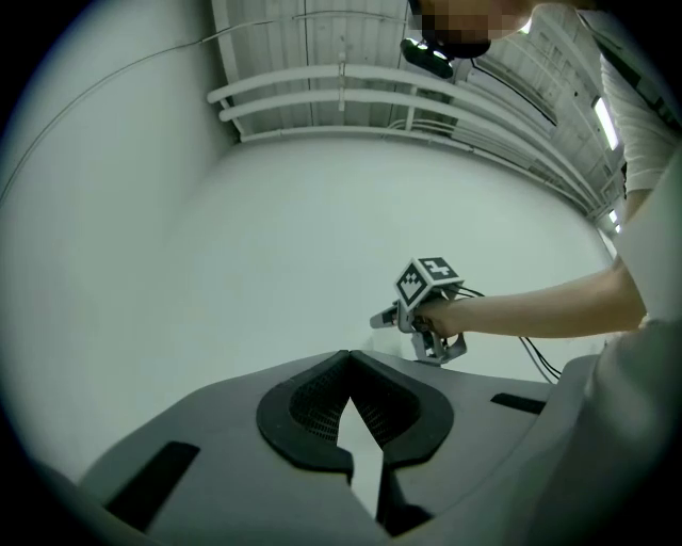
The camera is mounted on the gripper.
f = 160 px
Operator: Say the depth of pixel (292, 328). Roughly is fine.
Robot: about 43 centimeters
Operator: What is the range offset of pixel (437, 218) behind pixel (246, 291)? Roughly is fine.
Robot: about 15 centimeters
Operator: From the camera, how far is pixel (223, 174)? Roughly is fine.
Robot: about 82 centimeters
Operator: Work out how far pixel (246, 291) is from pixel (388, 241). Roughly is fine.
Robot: about 51 centimeters
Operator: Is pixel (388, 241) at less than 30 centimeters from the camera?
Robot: no
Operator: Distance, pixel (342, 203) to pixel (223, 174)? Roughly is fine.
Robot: about 87 centimeters
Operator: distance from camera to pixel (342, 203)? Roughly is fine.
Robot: about 65 centimeters
